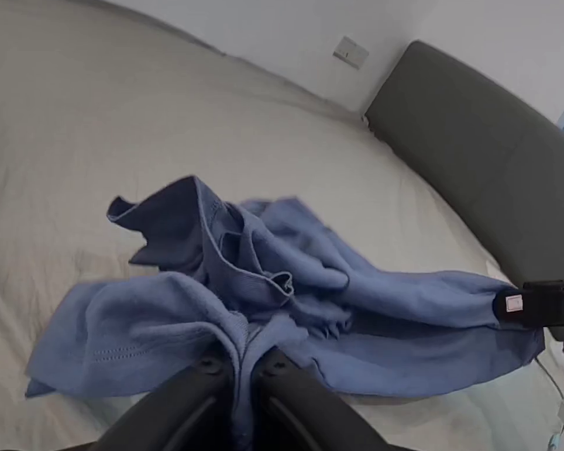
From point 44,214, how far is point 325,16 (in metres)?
1.332

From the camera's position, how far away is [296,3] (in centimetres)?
110.8

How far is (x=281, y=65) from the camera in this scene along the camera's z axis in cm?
128.1

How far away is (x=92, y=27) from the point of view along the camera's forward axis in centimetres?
65.4

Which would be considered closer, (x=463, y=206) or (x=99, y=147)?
(x=99, y=147)

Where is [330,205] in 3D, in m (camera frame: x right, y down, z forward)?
(0.086, -0.034, 0.582)

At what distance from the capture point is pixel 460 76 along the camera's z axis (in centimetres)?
115.7

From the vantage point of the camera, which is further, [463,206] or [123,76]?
[463,206]

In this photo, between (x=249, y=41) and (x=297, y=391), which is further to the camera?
(x=249, y=41)

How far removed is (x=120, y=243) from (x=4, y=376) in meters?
0.156

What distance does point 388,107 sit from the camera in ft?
4.790

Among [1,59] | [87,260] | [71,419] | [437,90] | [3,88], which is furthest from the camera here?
[437,90]

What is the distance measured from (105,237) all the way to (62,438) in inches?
6.93

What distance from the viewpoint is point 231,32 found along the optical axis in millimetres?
1105

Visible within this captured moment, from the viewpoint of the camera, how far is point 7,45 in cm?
39.0

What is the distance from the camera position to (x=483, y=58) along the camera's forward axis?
114.1 cm

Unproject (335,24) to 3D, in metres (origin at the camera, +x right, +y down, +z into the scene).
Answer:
(0.247, -0.840, 1.228)

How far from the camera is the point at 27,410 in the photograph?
13.8cm

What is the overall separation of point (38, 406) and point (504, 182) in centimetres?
128.2

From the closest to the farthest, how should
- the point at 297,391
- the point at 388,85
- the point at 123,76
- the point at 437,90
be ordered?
the point at 297,391
the point at 123,76
the point at 437,90
the point at 388,85

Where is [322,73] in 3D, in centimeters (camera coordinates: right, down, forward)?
(19.4, -67.4, 138.0)

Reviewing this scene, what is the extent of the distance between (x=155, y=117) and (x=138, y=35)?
1.677 feet

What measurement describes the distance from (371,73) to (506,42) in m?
0.664
